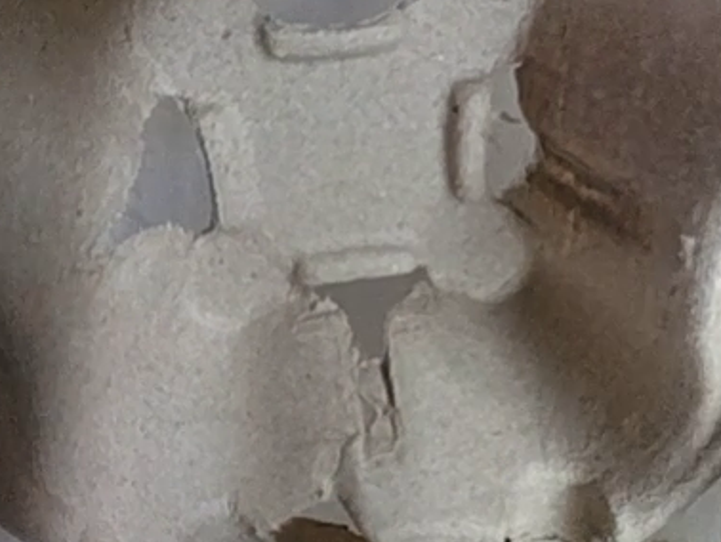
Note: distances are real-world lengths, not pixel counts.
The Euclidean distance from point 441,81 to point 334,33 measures 1.6 centimetres.
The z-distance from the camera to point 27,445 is 7.8 centimetres.
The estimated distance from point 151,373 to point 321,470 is 2.8 centimetres.
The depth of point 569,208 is 8.4 centimetres.
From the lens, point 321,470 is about 8.9 centimetres away.
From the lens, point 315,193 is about 9.5 centimetres away.
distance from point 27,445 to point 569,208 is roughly 7.9 centimetres
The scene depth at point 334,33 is 8.4 centimetres.
